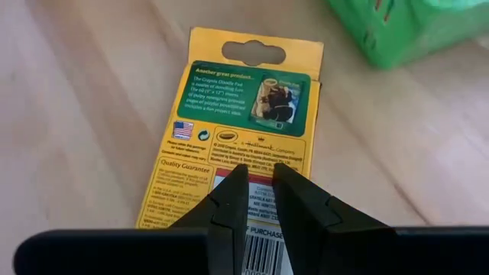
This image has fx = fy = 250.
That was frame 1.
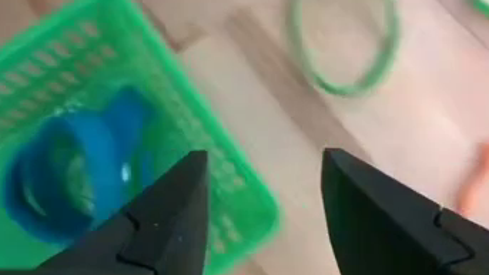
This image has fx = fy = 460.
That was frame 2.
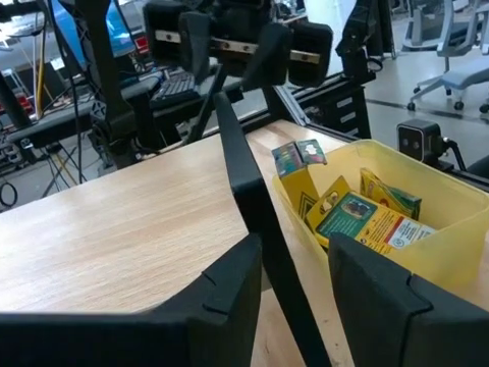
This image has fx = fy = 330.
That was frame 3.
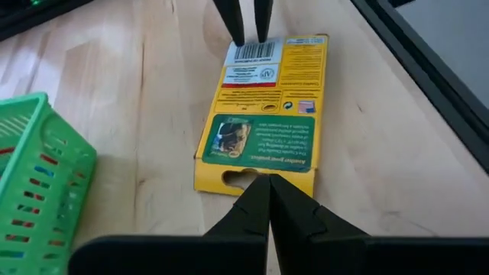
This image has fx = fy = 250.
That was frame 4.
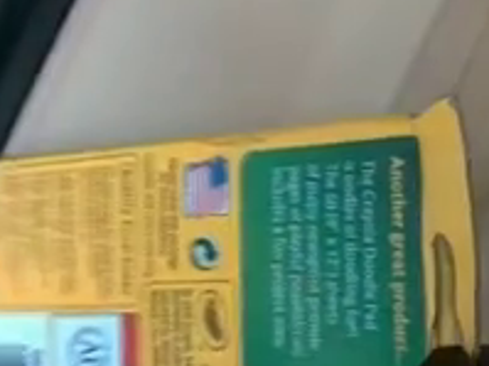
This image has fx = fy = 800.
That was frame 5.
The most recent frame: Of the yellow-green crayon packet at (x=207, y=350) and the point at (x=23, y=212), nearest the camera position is the yellow-green crayon packet at (x=207, y=350).
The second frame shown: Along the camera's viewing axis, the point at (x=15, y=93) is 190 mm out.
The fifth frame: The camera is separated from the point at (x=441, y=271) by 127 mm.
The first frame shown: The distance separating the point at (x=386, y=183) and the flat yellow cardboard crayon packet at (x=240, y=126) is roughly 73 mm.
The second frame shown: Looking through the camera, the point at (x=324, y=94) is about 230 mm away.
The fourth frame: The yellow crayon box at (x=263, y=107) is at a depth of 158 mm.
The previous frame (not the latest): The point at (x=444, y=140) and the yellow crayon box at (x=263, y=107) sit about 99 mm from each other.
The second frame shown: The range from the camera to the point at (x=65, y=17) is 169 mm.
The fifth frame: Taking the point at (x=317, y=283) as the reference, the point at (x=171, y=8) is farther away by 30 mm.
